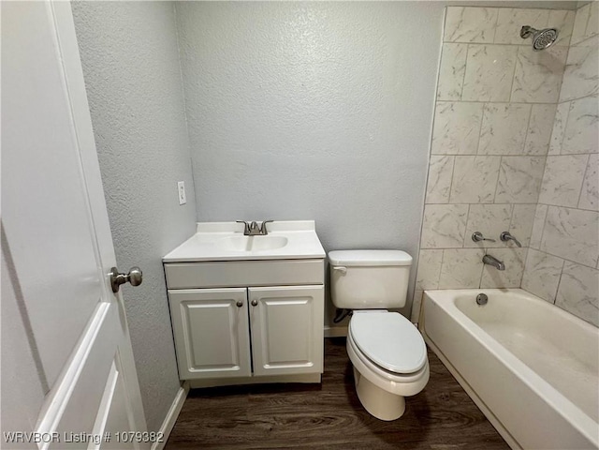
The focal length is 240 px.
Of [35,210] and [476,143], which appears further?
[476,143]

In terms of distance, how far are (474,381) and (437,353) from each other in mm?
340

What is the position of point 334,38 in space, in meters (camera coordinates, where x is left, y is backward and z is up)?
(-0.20, -1.37, 1.05)

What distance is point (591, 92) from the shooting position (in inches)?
50.7

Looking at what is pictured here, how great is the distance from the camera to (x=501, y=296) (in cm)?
166

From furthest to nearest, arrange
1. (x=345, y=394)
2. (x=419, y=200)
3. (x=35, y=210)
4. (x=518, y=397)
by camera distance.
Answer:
(x=419, y=200)
(x=345, y=394)
(x=518, y=397)
(x=35, y=210)

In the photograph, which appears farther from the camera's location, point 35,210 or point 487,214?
point 487,214

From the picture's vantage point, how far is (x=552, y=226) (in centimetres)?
150

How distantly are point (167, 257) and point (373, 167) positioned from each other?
128cm

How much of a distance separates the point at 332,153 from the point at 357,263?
0.70 metres

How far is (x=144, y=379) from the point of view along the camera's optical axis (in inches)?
38.1

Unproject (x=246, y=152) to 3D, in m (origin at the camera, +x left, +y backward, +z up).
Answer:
(0.33, -1.50, 0.45)

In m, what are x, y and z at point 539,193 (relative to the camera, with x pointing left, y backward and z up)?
(-1.56, -1.57, 0.20)

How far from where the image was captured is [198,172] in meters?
1.51

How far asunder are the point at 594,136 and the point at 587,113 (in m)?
0.14

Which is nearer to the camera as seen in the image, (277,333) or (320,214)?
(277,333)

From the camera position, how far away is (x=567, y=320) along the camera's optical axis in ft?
4.58

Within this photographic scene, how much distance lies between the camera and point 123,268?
2.73 ft

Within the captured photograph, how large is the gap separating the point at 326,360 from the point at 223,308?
828 mm

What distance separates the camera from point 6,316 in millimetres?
290

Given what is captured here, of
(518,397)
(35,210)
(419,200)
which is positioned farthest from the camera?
(419,200)

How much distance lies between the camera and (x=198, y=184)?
1.52 metres

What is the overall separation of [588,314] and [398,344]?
45.2 inches
